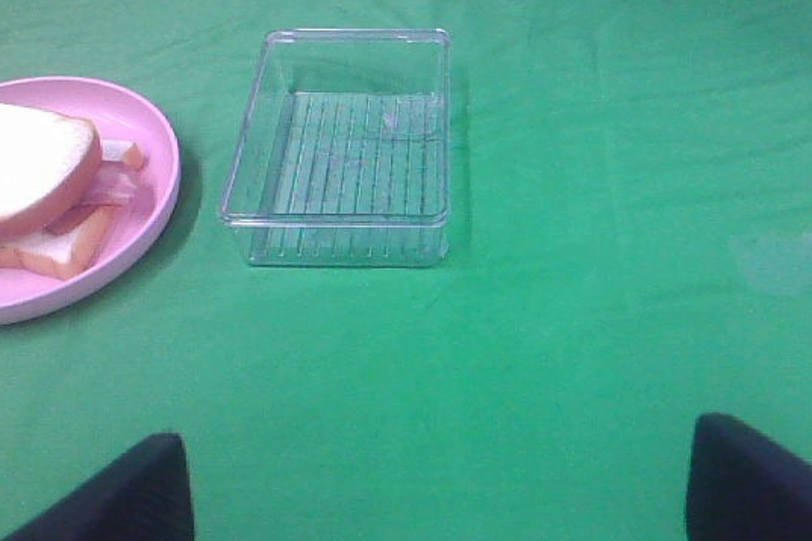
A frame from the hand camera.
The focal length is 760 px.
The off-center distance of the sandwich at (37, 187) from the gripper centerline is 21.5 centimeters to the left.
The along-axis distance from the fingertips to the sandwich at (37, 187) works out to 32.7 centimeters.
